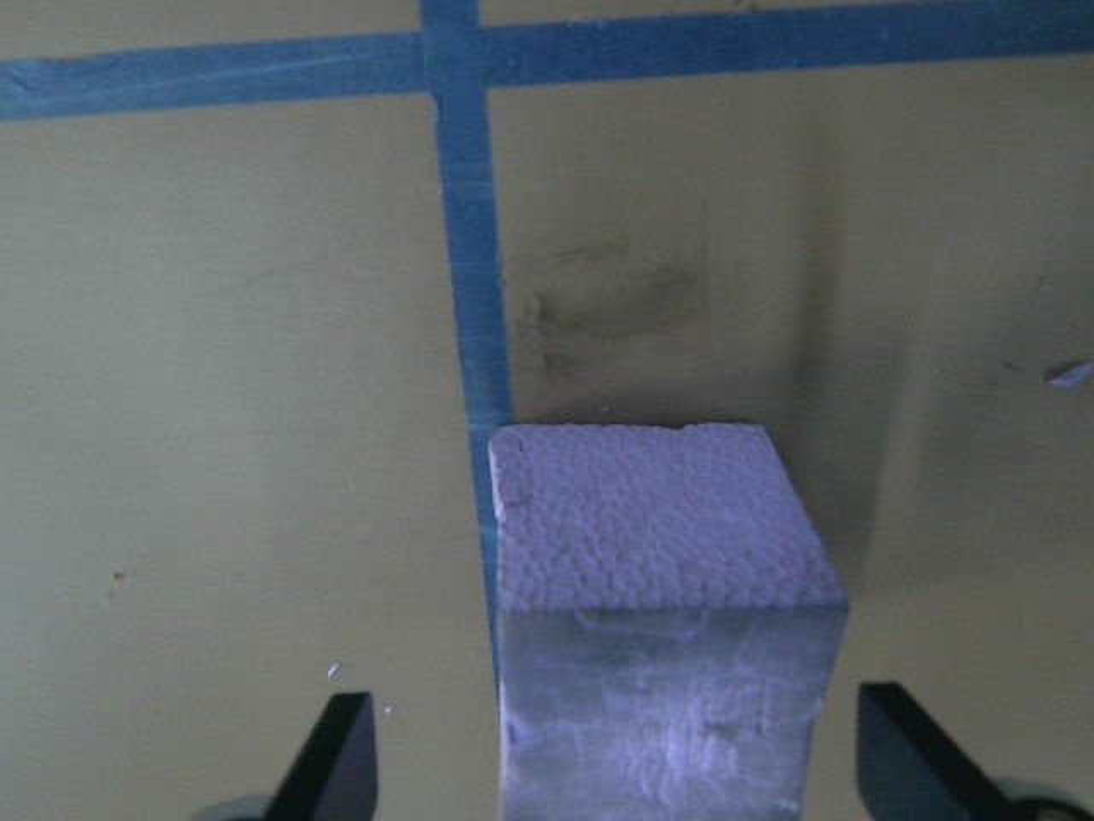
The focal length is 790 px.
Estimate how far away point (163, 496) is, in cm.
18.1
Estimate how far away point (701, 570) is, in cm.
13.6
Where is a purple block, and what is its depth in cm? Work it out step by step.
Location: (667, 599)
Opposite edges: (497, 623), (844, 620)
Size in the image = √((844 - 497)² + (623 - 620)²) = 347 px
Actual size ≈ 5.7 cm
Distance from the camera = focal length × actual size / size in the image = 790 × 5.7 / 347 = 13.0 cm
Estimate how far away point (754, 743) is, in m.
0.14
